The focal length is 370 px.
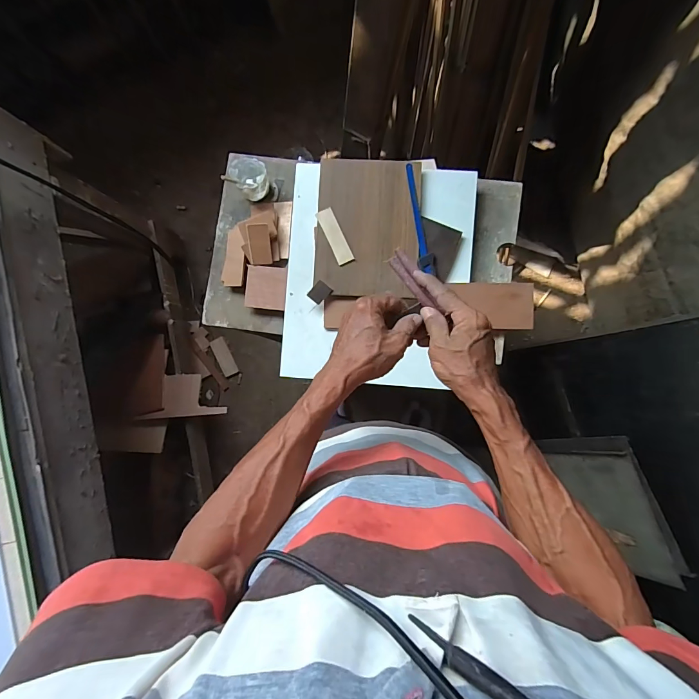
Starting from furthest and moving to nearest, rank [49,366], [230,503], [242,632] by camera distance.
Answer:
[49,366] → [230,503] → [242,632]

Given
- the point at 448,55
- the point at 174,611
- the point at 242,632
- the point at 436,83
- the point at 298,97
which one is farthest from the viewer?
the point at 298,97

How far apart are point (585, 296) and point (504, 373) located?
34.6 cm

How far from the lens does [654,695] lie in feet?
0.579

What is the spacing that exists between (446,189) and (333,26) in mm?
883

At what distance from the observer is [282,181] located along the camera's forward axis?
0.729 meters

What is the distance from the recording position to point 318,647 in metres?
0.173

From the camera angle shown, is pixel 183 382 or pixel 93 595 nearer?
pixel 93 595

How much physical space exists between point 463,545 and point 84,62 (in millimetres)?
1631

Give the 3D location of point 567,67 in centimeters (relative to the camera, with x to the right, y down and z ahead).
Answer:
(58.8, -76.2, 100.2)

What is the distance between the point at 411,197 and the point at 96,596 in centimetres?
66.6

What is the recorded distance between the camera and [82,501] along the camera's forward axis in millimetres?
675

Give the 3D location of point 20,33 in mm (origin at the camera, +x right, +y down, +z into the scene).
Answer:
(-930, -894, 1051)

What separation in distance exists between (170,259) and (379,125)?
2.445ft

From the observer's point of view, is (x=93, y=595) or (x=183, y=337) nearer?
(x=93, y=595)

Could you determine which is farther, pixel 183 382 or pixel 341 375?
pixel 183 382

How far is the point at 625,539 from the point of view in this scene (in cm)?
75.8

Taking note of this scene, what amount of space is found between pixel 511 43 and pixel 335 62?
586 millimetres

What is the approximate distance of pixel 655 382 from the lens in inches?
25.42

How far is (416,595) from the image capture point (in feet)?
0.684

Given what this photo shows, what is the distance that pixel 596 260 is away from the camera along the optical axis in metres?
1.110

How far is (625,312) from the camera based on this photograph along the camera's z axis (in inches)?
41.39

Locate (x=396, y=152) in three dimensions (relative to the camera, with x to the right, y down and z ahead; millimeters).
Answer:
(157, -655, 1232)
